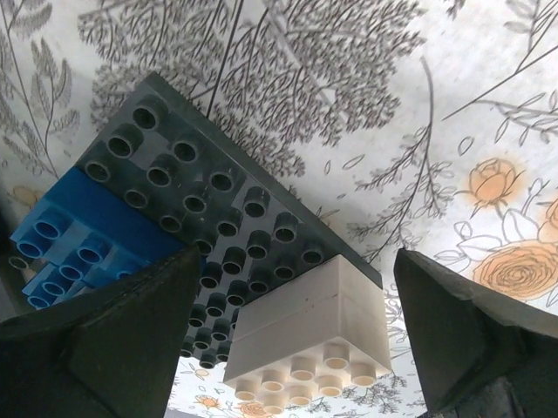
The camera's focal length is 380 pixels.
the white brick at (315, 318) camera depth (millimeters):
137
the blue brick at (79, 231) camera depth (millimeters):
134
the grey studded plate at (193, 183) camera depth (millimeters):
139
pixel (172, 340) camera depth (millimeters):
121
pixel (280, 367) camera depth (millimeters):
139
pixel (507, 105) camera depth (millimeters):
116
